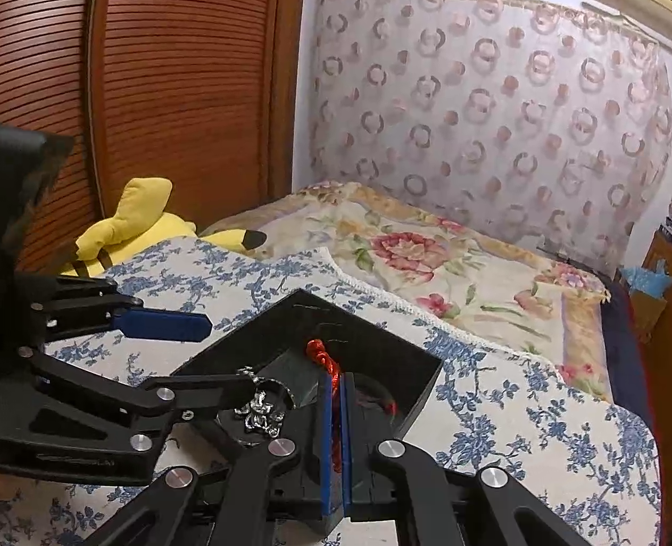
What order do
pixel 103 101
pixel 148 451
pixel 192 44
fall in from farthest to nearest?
1. pixel 192 44
2. pixel 103 101
3. pixel 148 451

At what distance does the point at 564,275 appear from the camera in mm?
1028

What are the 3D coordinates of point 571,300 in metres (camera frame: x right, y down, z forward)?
(0.789, 0.075, 0.889)

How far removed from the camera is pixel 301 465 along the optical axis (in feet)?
0.240

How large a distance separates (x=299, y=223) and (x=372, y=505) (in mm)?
1072

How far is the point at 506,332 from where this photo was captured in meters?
0.749

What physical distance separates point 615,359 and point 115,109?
60.61 inches

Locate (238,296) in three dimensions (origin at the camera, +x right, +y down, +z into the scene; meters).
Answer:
(-0.105, 0.024, 0.343)

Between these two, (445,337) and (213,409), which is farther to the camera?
(445,337)

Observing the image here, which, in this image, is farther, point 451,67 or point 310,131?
point 310,131

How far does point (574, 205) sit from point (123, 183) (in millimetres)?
2128

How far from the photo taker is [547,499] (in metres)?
0.158

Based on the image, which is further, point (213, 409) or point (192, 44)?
point (192, 44)

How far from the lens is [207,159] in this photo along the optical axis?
101.5 centimetres

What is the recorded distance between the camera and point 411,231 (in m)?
1.213

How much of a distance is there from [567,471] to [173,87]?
1.145 meters

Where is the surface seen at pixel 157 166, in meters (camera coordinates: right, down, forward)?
(-0.530, -0.328, 0.841)

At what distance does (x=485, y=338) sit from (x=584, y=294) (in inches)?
22.02

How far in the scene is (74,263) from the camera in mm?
490

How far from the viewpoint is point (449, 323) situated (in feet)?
2.515

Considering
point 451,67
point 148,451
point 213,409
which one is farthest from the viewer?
point 451,67

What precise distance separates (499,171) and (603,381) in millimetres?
1438

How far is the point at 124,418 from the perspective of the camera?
3.50 inches
